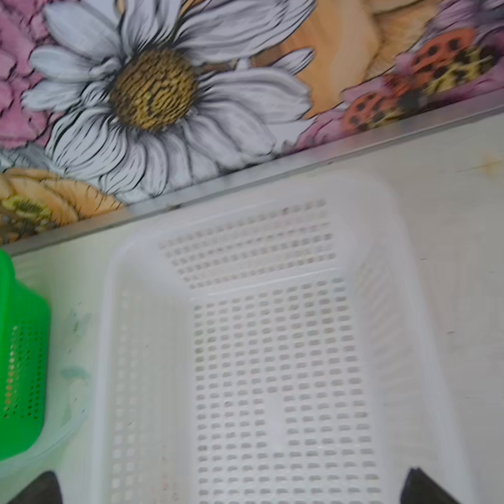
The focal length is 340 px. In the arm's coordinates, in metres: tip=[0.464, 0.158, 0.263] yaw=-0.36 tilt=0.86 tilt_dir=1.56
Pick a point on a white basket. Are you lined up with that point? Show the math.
White basket: at (115, 341)
Where the gripper would land if lowered straight down: (329, 439)
Error right in the picture ≈ -0.174 m
Error up in the picture ≈ 0.081 m
Picture right, in the arm's axes = (cos(yaw), sin(yaw)) = (cos(-0.36), sin(-0.36)) = (0.936, -0.352)
Picture up, in the arm's axes = (-sin(yaw), cos(yaw)) = (0.352, 0.936)
Move = error right · picture right + error up · picture up = -0.174 · (0.936, -0.352) + 0.081 · (0.352, 0.936) = (-0.134, 0.137) m
Target = tip + move = (0.464, 0.158) + (-0.134, 0.137) = (0.330, 0.295) m
Length of the move = √((-0.134)² + 0.137²) = 0.192 m
Lined up (within 0.02 m)? 0.192 ≥ 0.02, so no
